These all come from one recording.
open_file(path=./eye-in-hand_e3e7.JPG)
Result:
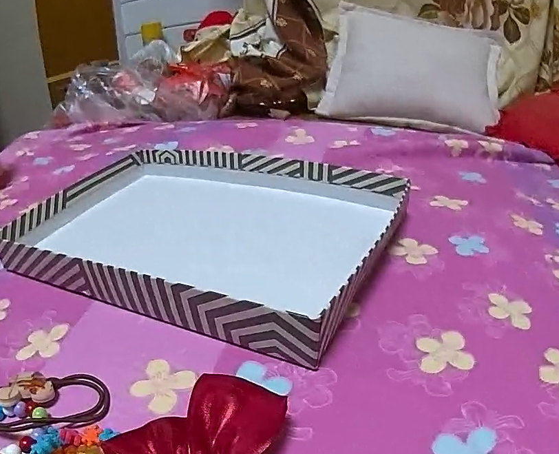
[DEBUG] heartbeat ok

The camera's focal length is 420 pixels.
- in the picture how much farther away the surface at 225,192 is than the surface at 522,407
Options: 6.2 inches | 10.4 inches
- 10.4 inches
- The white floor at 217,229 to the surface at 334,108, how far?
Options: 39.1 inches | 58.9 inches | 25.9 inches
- 25.9 inches
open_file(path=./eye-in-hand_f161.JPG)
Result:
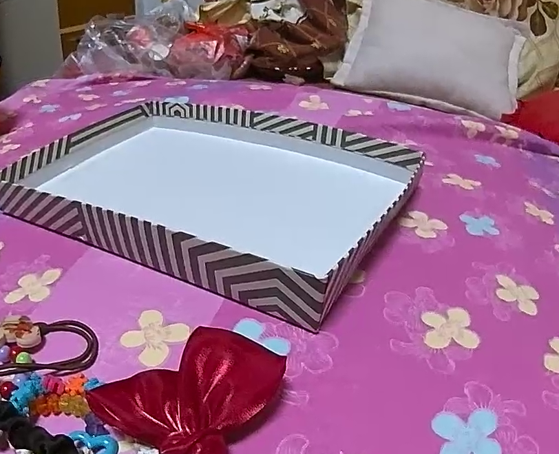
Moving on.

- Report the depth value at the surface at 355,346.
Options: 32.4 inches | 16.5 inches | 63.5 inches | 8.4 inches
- 8.4 inches
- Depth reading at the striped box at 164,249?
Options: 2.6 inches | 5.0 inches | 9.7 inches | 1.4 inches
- 9.7 inches
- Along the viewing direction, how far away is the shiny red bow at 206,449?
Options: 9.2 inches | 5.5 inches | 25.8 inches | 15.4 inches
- 5.5 inches
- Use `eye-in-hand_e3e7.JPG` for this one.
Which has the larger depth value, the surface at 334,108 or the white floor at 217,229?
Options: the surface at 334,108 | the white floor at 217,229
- the surface at 334,108
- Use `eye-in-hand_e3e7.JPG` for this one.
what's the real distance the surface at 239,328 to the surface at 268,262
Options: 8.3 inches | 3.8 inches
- 3.8 inches
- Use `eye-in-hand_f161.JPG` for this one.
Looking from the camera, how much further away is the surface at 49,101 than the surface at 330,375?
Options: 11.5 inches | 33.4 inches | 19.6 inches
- 19.6 inches
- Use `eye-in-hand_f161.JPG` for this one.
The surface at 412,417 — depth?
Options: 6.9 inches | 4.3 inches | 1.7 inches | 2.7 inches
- 6.9 inches
